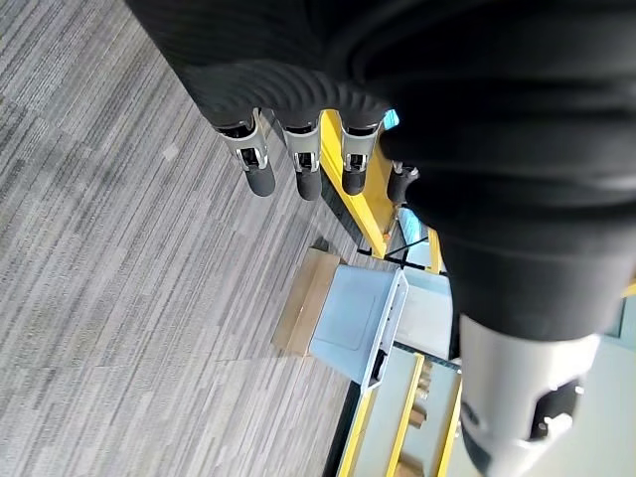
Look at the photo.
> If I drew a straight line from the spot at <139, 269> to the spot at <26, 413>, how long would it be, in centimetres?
28.5 centimetres.
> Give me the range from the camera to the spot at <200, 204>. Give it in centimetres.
69.6 centimetres.
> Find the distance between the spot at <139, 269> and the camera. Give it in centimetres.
61.5 centimetres.
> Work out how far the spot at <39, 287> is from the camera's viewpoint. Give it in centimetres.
48.3 centimetres.
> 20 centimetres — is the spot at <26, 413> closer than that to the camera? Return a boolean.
False
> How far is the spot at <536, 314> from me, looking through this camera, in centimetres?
5.8 centimetres.
